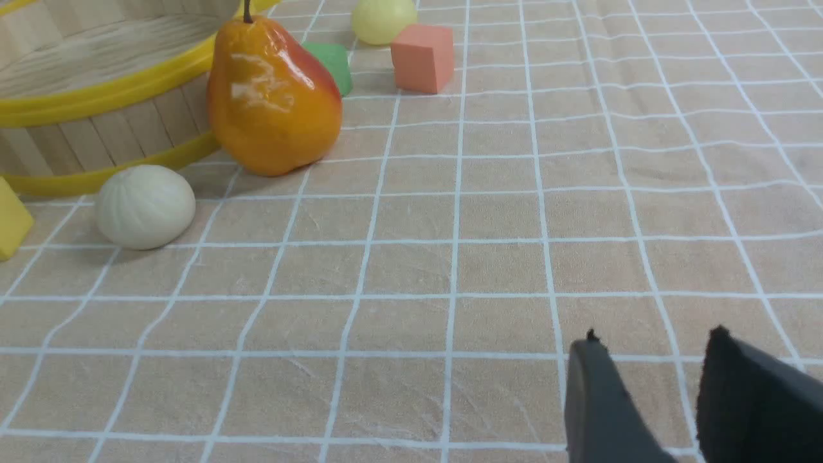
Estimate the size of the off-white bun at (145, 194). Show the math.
Real size ≈ 4.9 cm
Endpoints: (145, 164), (145, 249)
Size in the image = 249 − 164 = 85 px
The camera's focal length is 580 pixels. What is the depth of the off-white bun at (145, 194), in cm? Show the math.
Distance = focal length × real size / size in the image = 580 × 4.9 / 85 = 33.4 cm
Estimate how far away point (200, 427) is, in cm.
25.4
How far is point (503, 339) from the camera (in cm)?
27.2
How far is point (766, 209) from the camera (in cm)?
31.6
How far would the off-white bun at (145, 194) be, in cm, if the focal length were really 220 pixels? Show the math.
Distance = focal length × real size / size in the image = 220 × 4.9 / 85 = 12.7 cm
